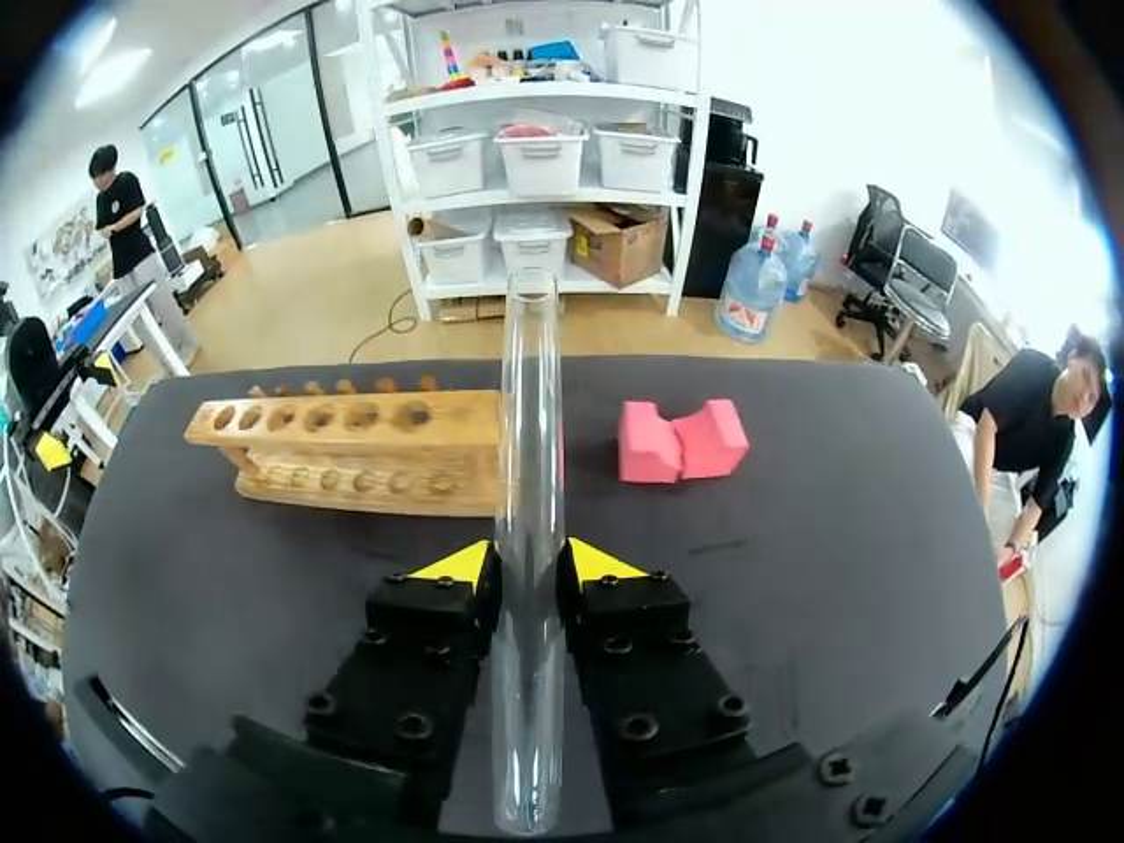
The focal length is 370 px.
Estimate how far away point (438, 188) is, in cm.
116.2
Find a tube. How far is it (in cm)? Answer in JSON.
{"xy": [529, 650], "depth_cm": 9.2}
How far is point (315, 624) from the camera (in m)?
0.182
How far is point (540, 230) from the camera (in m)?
1.352
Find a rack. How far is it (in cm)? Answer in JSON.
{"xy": [670, 109], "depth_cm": 121.1}
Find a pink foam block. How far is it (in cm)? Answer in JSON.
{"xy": [712, 438], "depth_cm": 23.2}
